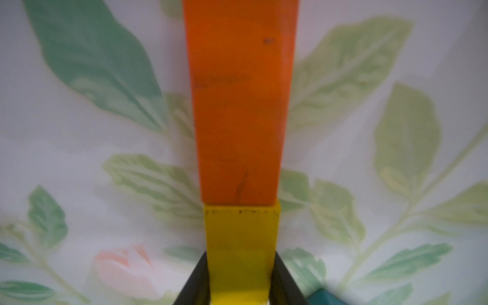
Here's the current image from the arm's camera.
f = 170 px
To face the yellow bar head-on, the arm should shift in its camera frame up.
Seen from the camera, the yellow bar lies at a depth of 8 centimetres.
